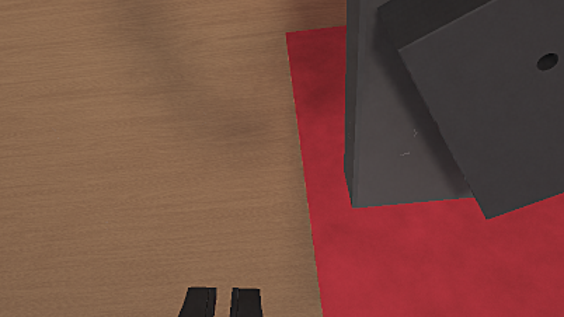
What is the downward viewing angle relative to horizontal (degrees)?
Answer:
About 45 deg.
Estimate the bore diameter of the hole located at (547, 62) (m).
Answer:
About 0.006 m.
